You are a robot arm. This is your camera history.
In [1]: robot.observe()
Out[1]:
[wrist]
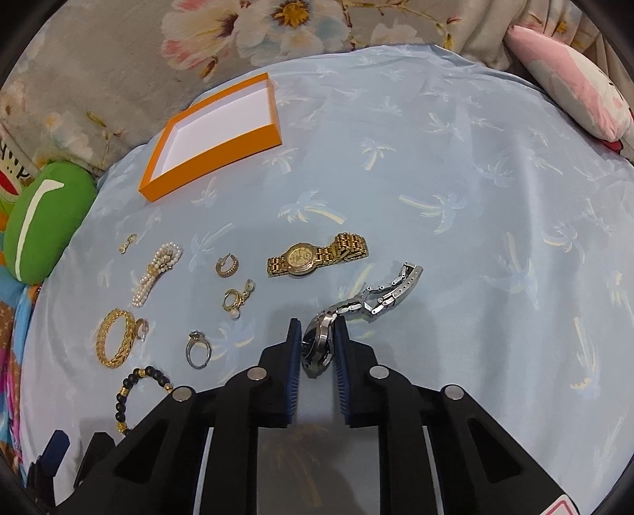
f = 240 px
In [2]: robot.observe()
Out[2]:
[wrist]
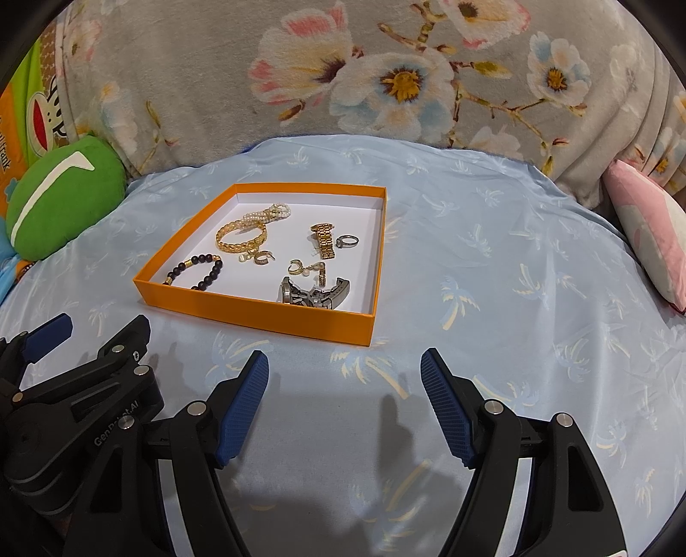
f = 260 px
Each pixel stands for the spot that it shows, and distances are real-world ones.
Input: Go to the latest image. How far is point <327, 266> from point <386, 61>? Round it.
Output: About 14 inches
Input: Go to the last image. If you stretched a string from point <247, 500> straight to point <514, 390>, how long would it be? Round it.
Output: About 7 inches
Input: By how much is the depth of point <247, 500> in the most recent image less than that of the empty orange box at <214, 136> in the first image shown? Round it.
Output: 9 inches
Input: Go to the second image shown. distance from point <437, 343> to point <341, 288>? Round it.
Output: About 3 inches
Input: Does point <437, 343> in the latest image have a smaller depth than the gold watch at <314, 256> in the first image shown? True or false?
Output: False
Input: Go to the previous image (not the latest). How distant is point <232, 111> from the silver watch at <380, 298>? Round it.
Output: About 15 inches
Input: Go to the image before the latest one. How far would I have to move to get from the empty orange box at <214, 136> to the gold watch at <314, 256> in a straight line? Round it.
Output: About 12 inches
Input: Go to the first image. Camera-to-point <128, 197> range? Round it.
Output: About 13 inches
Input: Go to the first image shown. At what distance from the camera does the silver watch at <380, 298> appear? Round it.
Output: About 5 inches
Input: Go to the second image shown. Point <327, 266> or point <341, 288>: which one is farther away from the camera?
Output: Point <327, 266>
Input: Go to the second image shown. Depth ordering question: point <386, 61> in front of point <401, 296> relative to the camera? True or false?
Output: False
